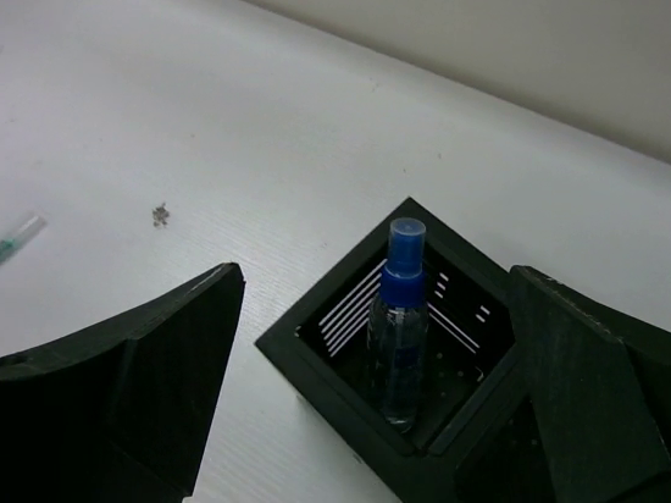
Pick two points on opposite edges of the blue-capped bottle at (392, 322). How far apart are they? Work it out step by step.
Actual size ≈ 3.1 cm
Edges: (368, 320), (428, 327)
Size in pixels = sqrt((428 - 368)^2 + (327 - 320)^2) = 60 px
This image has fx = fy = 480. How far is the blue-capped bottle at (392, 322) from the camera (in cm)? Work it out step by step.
Distance = focal length * actual size / size in pixels = 480 * 3.1 / 60 = 24.8 cm
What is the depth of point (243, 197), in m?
0.405
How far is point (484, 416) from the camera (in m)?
0.197
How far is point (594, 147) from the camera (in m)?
0.429
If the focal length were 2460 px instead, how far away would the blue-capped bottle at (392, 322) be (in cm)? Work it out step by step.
Distance = focal length * actual size / size in pixels = 2460 * 3.1 / 60 = 127.1 cm
